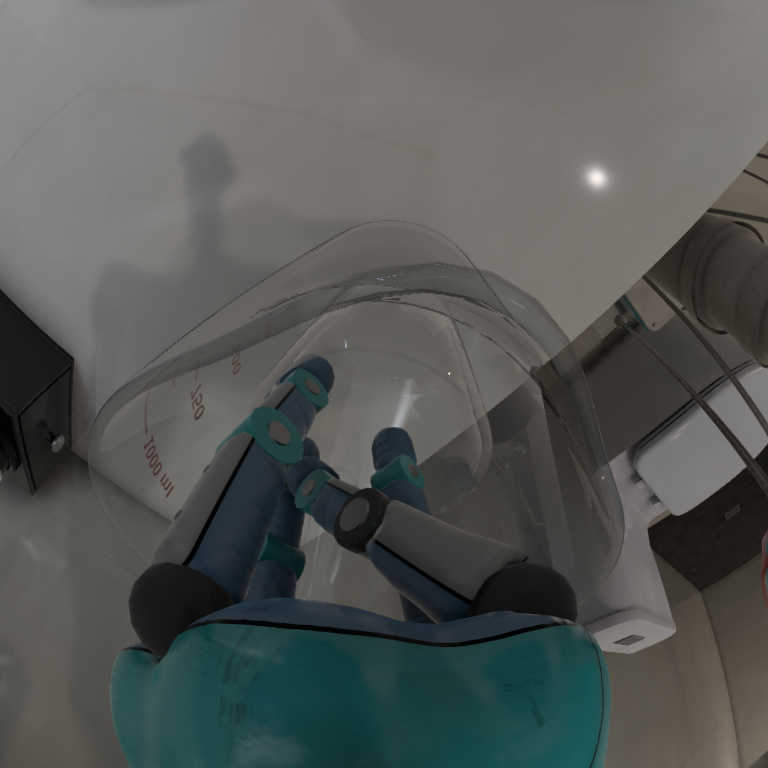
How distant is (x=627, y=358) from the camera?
87.4 cm

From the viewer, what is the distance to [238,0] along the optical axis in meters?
0.096

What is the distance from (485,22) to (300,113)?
0.096 m

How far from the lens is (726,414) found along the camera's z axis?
0.560 meters

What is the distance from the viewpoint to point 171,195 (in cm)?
15.8

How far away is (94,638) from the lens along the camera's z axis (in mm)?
211

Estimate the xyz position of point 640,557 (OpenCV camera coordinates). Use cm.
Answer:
(61.0, 41.2, 65.5)

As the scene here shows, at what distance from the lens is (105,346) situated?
22.0 cm

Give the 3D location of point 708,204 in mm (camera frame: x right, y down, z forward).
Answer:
(177, -98, 127)

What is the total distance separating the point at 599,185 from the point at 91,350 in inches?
13.85

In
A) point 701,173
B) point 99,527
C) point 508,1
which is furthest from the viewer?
point 99,527

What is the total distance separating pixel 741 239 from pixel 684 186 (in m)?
0.348

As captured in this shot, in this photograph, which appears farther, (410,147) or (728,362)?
(728,362)

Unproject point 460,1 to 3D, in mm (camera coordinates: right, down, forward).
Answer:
(34, -168, 95)

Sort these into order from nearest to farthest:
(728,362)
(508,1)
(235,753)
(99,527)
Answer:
(235,753), (508,1), (99,527), (728,362)

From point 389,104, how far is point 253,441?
0.151 meters

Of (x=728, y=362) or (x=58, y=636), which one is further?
(x=728, y=362)

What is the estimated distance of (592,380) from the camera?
0.960 metres

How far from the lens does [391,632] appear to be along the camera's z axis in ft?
0.101

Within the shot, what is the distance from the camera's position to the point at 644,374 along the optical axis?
77.8 centimetres

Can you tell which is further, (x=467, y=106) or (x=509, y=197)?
(x=509, y=197)

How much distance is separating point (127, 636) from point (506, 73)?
50.6 centimetres

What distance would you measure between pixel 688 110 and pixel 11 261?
475mm
